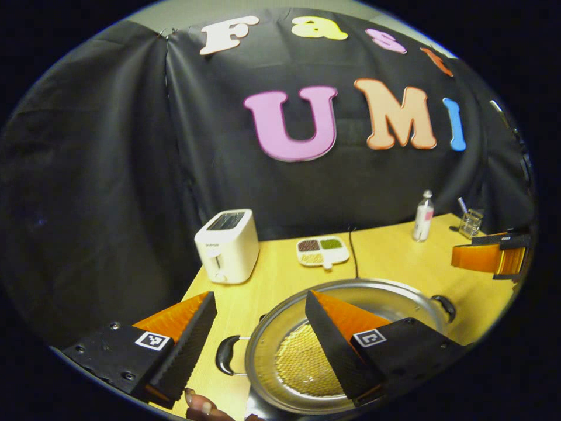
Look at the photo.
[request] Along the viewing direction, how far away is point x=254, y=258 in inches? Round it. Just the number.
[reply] 21
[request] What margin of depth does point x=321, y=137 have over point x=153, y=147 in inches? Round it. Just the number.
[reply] 4
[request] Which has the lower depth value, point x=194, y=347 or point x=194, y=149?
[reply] point x=194, y=347
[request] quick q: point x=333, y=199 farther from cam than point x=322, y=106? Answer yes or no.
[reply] yes
